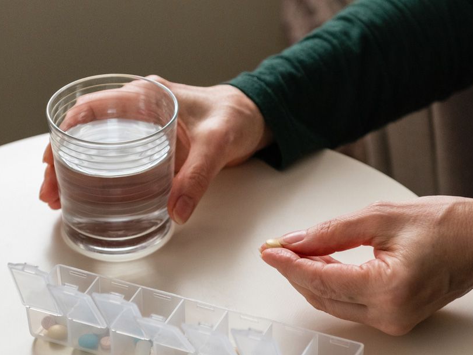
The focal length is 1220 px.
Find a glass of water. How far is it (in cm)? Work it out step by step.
Position in the image: (114, 164)
Edges: (111, 74), (117, 259)
Apparent span = sqrt((117 - 111)^2 + (259 - 74)^2) = 185 px
Physical span: about 9.5 cm
Depth = focal length * physical span / apparent span = 1220 * 9.5 / 185 = 62.6 cm
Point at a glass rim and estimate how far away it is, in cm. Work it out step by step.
Position in the image: (113, 75)
Edges: (45, 109), (179, 109)
Apparent span = 179 - 45 = 134 px
Physical span: about 6.8 cm
Depth = focal length * physical span / apparent span = 1220 * 6.8 / 134 = 61.9 cm
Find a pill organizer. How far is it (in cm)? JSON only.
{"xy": [190, 339], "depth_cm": 56.1}
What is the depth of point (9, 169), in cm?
70.4
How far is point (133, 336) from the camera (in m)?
0.574
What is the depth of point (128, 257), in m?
0.637
